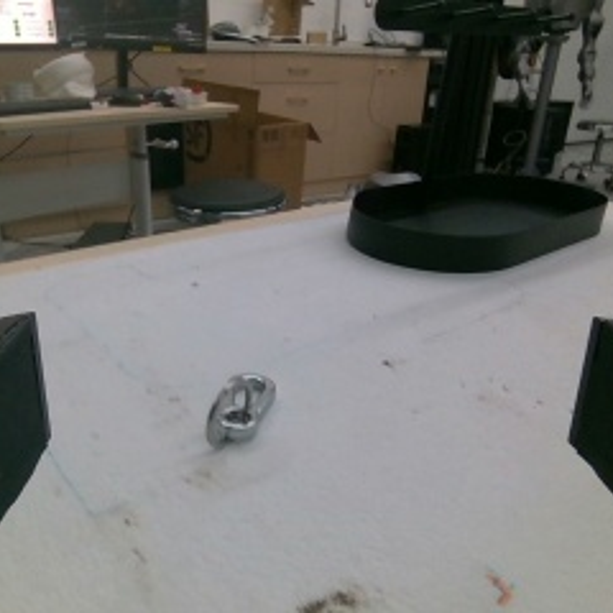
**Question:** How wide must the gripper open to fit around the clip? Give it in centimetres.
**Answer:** 2.2cm

